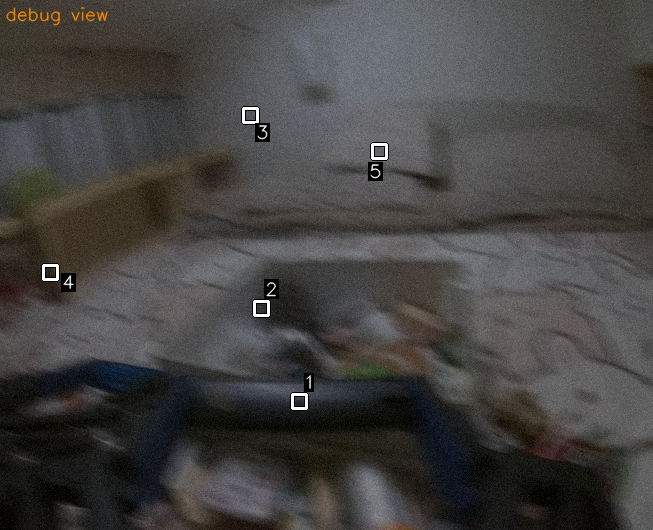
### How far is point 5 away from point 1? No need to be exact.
About 1068 mm.

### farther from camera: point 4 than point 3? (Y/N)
N.

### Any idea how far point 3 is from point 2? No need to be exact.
The distance is about 1213 mm.

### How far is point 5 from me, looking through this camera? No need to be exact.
The depth is 1058 mm.

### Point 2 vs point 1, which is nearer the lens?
Point 1 is in front.

